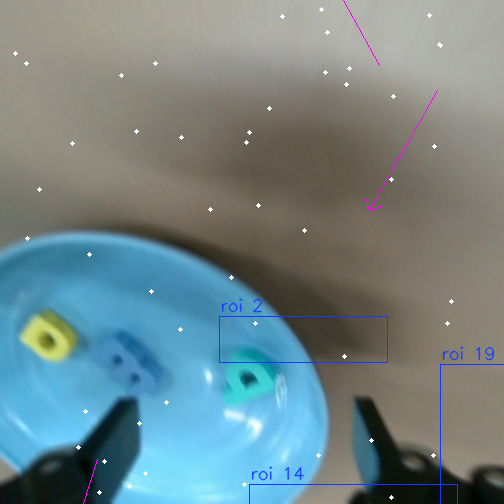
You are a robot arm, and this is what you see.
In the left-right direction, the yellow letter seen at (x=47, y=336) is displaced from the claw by 11 cm to the left.
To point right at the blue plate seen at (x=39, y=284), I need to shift 11 cm to the left and 5 cm up.
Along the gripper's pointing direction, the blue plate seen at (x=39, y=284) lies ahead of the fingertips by 4 cm.
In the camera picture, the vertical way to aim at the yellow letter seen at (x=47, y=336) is up.
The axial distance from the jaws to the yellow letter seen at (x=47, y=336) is 6 cm.
